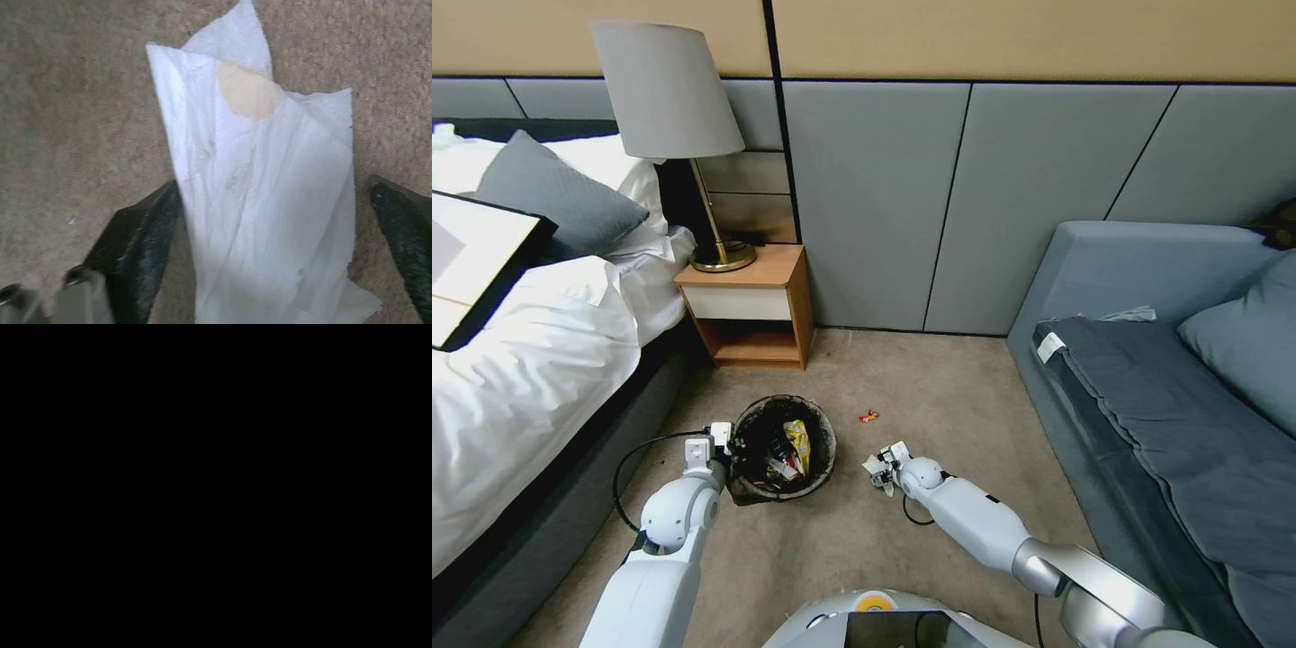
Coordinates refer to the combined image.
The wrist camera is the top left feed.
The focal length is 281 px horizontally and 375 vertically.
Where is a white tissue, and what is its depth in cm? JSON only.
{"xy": [268, 212], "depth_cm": 12.6}
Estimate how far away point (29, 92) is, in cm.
13.3
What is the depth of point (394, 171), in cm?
13.4
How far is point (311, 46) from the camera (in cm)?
13.4
